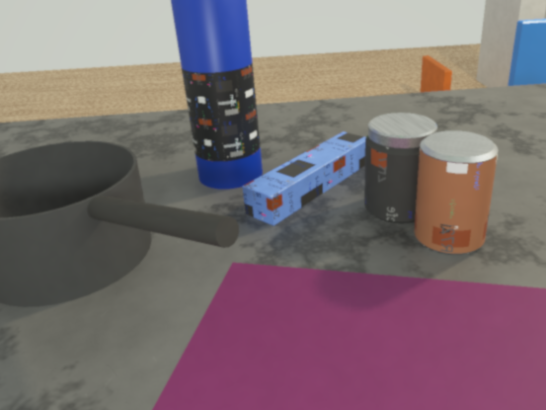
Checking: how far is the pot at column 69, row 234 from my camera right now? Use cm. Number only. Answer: 45.0
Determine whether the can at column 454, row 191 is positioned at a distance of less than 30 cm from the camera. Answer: no
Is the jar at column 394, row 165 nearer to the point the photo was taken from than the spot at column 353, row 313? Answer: no
